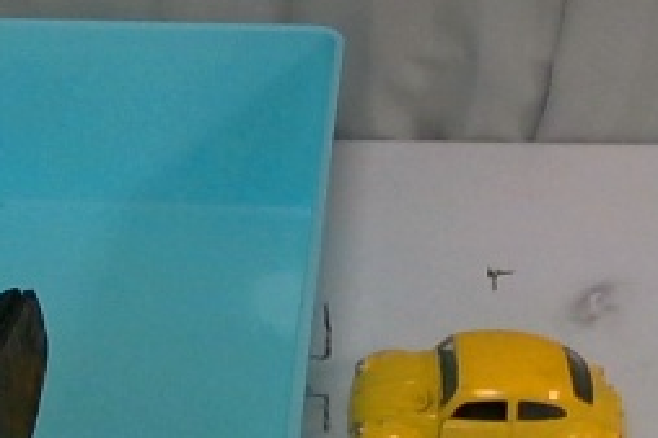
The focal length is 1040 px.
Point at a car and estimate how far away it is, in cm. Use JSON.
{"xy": [498, 400], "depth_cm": 37.3}
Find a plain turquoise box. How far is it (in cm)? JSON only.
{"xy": [172, 322], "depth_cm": 44.9}
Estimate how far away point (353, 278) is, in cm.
48.3
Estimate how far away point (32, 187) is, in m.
0.52
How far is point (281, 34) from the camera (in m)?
0.47
